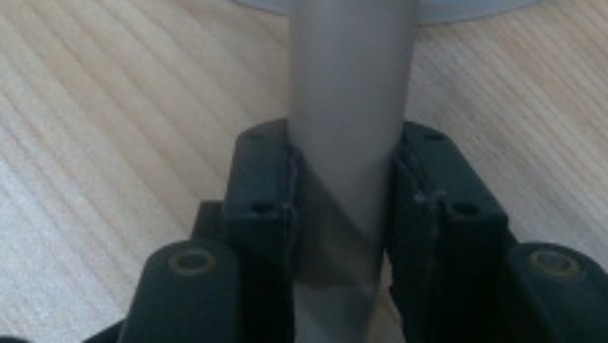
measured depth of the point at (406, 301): 8.6 centimetres.
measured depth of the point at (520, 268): 7.1 centimetres.
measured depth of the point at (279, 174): 8.3 centimetres.
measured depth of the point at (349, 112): 8.1 centimetres.
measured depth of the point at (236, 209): 7.6 centimetres.
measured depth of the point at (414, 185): 8.4 centimetres.
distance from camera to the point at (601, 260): 13.0 centimetres.
